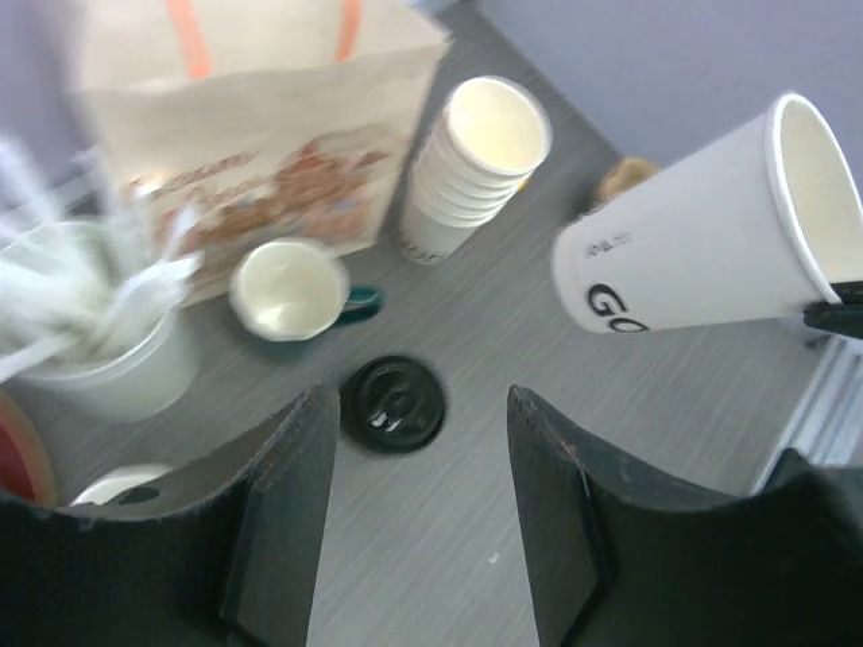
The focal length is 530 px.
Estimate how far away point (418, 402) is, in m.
0.451
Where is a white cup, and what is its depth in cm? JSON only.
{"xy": [745, 232], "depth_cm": 18.1}
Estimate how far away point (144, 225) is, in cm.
33.7
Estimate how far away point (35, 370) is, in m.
0.316
